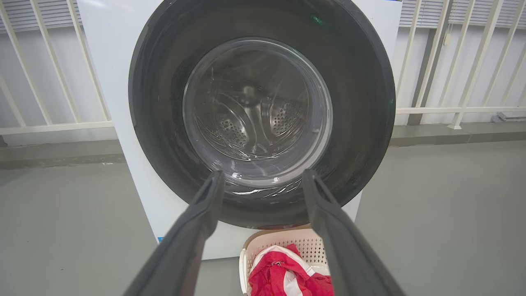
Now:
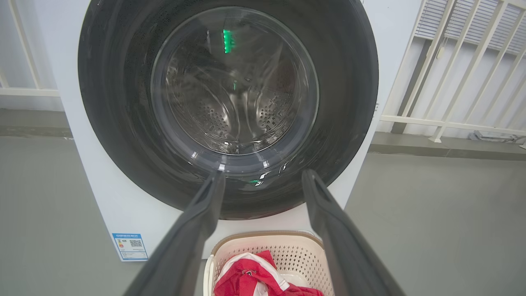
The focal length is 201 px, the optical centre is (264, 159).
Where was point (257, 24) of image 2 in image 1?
[262, 50]
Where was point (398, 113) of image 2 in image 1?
[412, 104]
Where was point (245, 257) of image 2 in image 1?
[273, 250]
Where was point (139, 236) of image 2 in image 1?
hidden
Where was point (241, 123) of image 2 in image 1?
[257, 133]
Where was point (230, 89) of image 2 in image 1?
[244, 103]
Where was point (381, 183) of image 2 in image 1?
[401, 175]
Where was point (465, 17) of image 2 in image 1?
[467, 2]
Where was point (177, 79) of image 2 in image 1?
[201, 101]
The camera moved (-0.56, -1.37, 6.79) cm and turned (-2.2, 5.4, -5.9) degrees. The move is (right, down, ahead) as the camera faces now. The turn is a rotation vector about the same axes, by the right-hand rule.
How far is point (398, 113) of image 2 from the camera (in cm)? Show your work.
Same point in image 1: (412, 104)
Lens distortion: small
Corrected for the turn = (412, 104) rotated by (2.2, -5.4, 5.9) degrees = (391, 113)
Disparity in x = 391 - 398 = -7 px, too small to triangulate
Depth ≈ 157.4 cm
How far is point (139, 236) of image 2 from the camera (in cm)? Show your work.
Same point in image 1: hidden, so can't triangulate
Depth ≈ 51.2 cm
